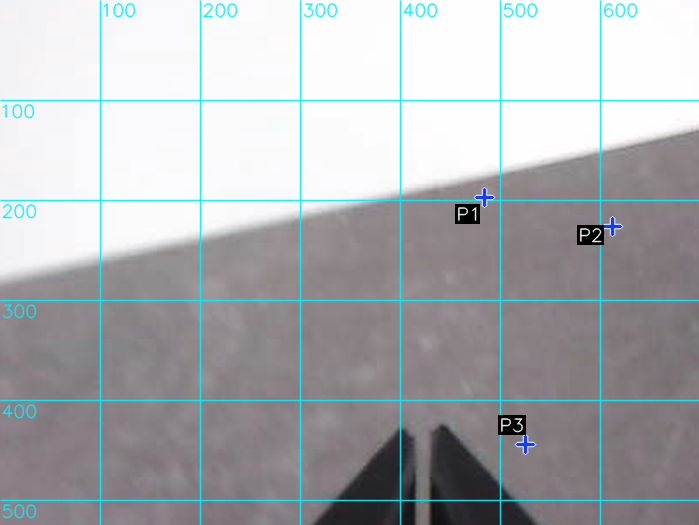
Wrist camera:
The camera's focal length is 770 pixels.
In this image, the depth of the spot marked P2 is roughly 58 centimetres.
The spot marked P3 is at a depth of 39 centimetres.
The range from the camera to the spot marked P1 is 70 centimetres.
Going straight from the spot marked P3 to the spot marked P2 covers 25 centimetres.
